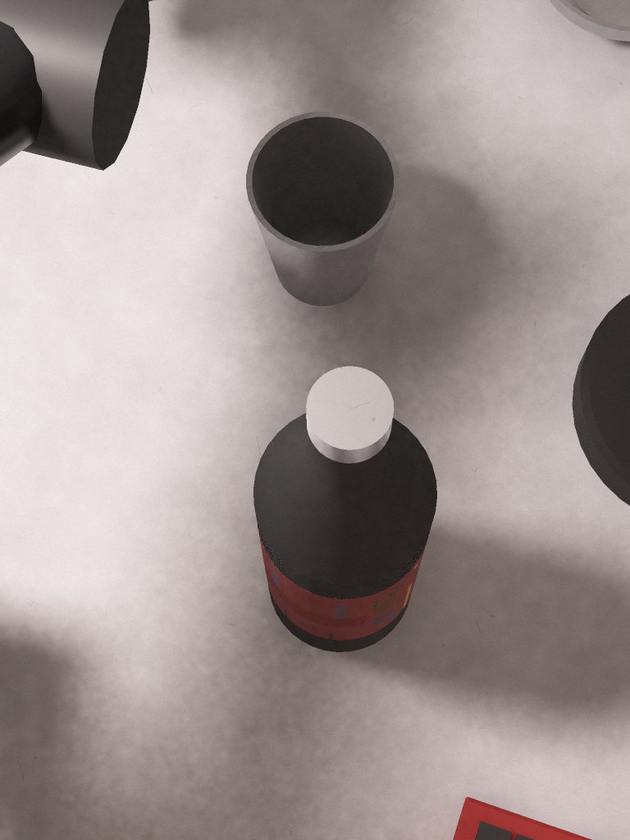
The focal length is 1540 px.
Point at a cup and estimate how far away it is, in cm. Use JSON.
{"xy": [322, 203], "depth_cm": 85.2}
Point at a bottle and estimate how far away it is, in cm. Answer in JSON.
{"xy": [344, 513], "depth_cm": 58.7}
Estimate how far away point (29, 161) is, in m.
0.885
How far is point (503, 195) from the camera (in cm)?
87.7
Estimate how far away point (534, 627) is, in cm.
80.4
